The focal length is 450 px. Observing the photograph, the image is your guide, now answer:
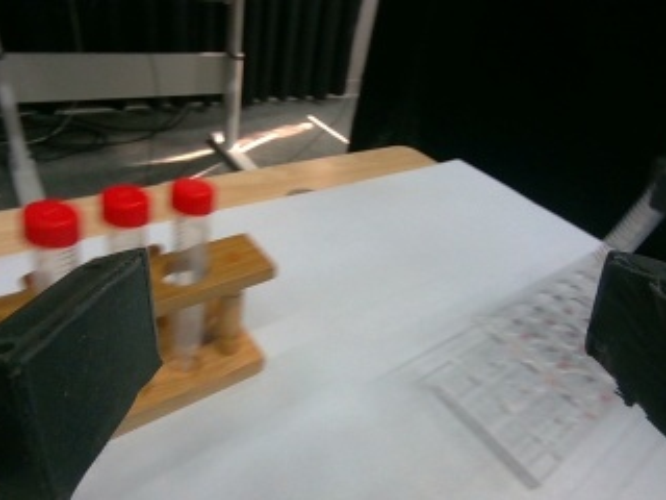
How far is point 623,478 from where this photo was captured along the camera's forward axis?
275mm

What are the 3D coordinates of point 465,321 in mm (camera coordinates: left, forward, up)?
(-106, 363, -58)

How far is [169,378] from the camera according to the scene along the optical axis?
0.26m

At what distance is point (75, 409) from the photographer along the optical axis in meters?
0.07

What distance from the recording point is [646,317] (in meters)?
0.07

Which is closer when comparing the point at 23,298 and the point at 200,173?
the point at 23,298

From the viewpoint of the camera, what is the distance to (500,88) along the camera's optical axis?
1.28 m

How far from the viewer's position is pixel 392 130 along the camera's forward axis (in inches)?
61.82

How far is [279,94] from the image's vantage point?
7.781ft

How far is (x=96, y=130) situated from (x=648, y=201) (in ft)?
6.47

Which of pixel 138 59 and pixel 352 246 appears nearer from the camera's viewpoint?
pixel 352 246

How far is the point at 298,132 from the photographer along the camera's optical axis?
2.14 m

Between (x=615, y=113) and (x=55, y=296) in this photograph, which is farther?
(x=615, y=113)

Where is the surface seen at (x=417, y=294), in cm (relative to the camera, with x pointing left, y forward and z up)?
(-7.1, 38.0, -3.8)

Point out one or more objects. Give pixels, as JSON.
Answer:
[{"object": "wooden rack", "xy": [200, 313]}, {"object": "clear well plate", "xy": [540, 392]}]

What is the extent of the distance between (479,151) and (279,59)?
129.9 cm

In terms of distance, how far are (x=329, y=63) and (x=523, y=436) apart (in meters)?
2.43

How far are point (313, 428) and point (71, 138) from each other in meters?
1.84
